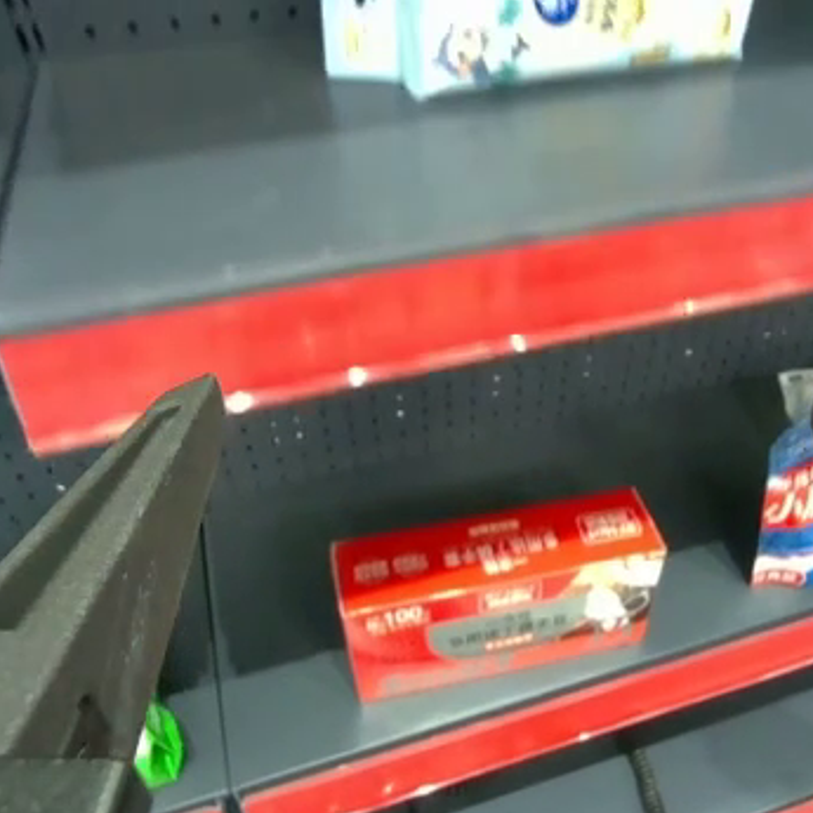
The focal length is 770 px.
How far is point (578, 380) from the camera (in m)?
0.83
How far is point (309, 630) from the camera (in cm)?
66.8
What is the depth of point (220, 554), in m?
0.74
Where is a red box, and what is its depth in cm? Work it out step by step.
Position in the image: (491, 595)
Endpoints: (345, 622), (664, 558)
Apparent size = sqrt((664 - 345)**2 + (622 - 558)**2) = 325 px
Physical size ~ 23.8 cm
Depth = focal length * physical size / apparent size = 770 * 23.8 / 325 = 56.4 cm
